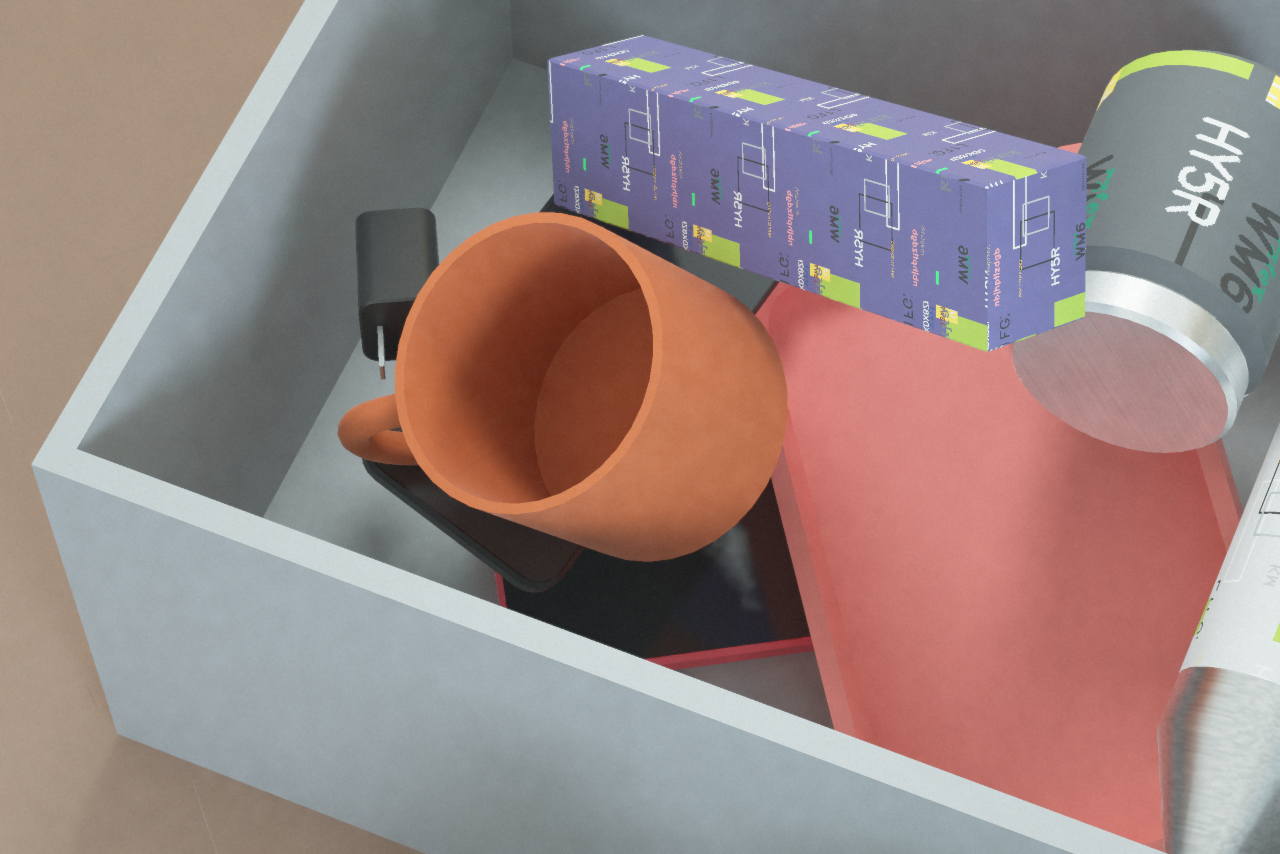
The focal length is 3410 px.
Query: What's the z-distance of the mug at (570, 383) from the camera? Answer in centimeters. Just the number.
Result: 102.9
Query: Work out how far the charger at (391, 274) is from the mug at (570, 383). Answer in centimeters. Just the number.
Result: 6.3
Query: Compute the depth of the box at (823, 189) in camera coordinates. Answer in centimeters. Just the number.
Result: 95.0
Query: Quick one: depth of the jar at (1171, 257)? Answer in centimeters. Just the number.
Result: 95.9
